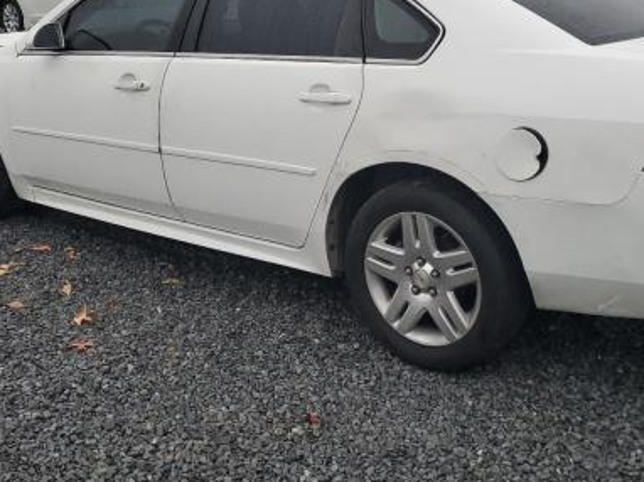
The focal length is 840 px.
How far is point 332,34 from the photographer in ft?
10.2

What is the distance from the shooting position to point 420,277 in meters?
2.97

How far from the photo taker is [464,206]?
109 inches

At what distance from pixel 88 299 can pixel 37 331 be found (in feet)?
1.10

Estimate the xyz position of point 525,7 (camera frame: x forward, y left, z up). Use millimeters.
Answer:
(2753, -689, 793)

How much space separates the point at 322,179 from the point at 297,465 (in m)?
1.04

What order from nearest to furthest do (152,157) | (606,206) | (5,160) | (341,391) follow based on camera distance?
(606,206)
(341,391)
(152,157)
(5,160)

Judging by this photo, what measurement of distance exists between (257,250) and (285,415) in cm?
84

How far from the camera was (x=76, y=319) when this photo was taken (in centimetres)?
364

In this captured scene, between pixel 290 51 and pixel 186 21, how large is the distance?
63 cm

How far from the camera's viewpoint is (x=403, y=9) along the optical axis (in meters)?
2.94

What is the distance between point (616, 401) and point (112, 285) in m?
2.31

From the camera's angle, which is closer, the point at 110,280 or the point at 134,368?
the point at 134,368

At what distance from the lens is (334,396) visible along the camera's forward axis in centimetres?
297

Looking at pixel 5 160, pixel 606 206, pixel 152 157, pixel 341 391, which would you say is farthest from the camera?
pixel 5 160

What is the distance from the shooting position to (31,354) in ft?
11.0

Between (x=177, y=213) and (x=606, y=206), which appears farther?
(x=177, y=213)

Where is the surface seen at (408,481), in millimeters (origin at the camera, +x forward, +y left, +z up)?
(2518, -260, -709)

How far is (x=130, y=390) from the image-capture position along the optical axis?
3.08 meters

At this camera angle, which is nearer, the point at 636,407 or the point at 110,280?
the point at 636,407

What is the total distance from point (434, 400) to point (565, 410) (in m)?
0.45

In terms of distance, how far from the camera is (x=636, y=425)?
2703 mm

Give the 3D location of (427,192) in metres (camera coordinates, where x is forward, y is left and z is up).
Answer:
(2.83, -0.36, 0.16)
